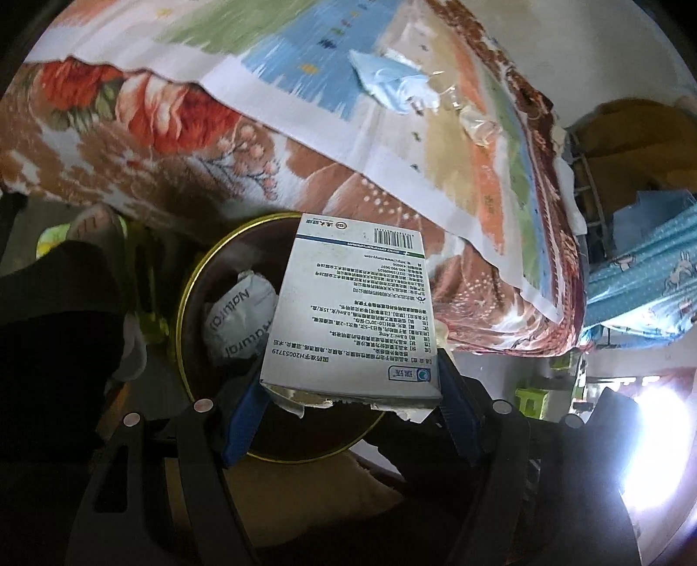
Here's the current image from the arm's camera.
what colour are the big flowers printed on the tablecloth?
the big flowers are red.
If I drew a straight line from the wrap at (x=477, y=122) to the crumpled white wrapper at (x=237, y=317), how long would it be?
20 inches
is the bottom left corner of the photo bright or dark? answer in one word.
dark
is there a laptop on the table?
no, there's no laptop on the table.
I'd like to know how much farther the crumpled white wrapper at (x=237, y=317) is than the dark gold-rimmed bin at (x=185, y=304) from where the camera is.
8 inches
